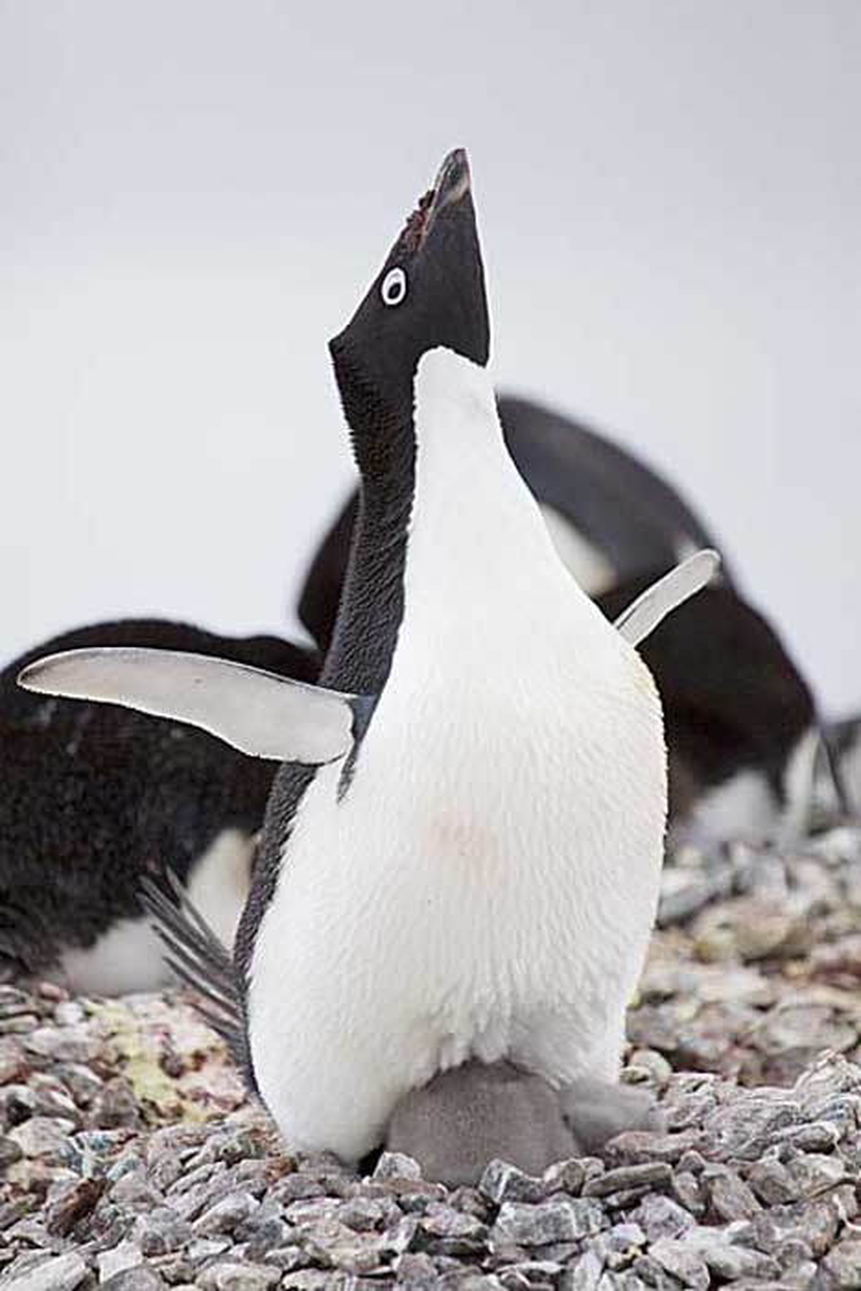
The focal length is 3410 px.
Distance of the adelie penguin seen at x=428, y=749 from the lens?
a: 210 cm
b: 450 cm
a
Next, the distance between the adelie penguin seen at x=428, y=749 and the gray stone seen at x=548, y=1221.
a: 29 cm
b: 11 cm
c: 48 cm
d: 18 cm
a
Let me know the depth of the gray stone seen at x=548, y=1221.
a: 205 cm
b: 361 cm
a
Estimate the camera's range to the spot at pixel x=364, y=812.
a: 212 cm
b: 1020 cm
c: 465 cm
a
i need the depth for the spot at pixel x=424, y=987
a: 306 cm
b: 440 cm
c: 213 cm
c
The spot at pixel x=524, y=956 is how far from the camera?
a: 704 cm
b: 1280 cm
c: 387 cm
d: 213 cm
d
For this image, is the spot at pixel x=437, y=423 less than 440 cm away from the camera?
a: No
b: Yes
b
